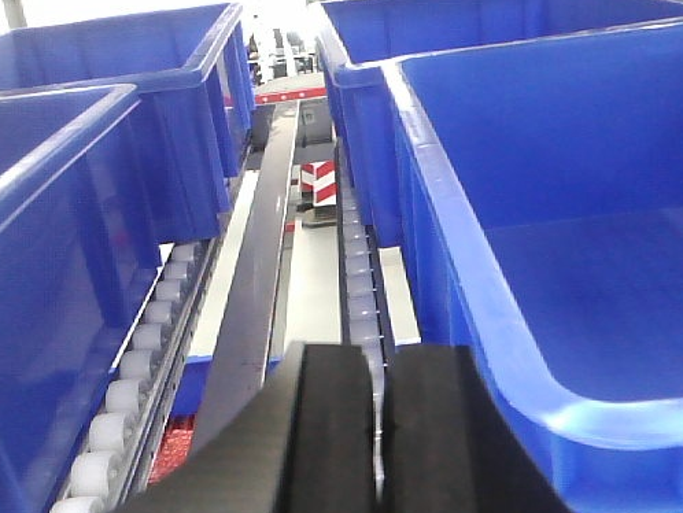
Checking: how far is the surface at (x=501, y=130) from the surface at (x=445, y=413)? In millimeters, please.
504 millimeters
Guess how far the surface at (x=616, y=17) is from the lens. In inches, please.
29.8 inches
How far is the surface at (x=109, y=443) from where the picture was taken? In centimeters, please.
44.5 centimeters
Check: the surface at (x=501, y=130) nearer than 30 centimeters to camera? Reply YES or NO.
NO
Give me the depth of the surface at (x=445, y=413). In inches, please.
3.8 inches
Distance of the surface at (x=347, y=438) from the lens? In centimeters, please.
9.5 centimeters
